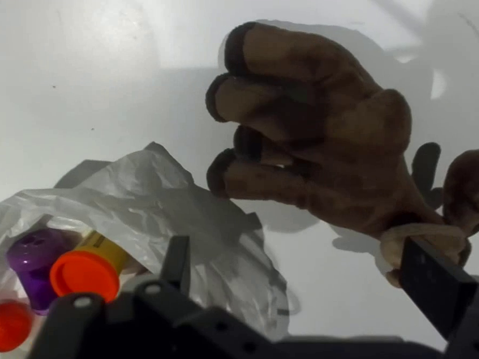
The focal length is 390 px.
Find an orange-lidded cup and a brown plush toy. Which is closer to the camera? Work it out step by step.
Orange-lidded cup: at (85, 269), depth ≈ 29.1 cm
Brown plush toy: at (315, 159), depth ≈ 21.4 cm
Compare the depths: 21.4 < 29.1
Answer: brown plush toy
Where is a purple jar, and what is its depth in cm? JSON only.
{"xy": [33, 253], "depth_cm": 30.6}
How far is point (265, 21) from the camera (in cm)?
25.2
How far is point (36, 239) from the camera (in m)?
0.319
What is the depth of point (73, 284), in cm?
29.9
